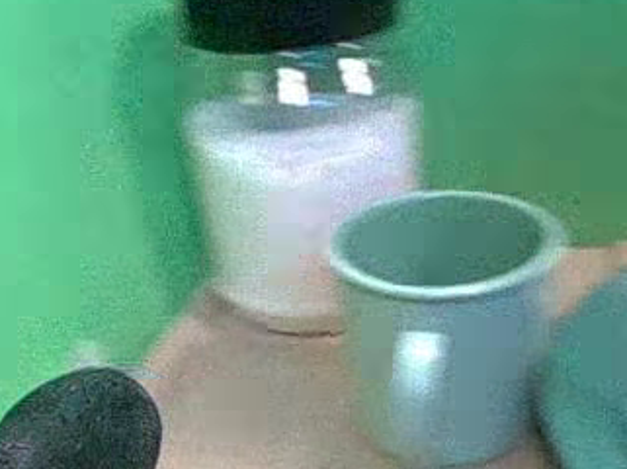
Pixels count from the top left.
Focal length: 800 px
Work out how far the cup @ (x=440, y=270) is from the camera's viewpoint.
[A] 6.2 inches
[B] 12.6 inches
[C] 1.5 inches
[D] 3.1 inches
[B] 12.6 inches
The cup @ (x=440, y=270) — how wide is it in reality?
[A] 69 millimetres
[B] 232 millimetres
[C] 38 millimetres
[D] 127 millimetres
[A] 69 millimetres
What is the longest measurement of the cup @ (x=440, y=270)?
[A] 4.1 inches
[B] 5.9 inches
[A] 4.1 inches
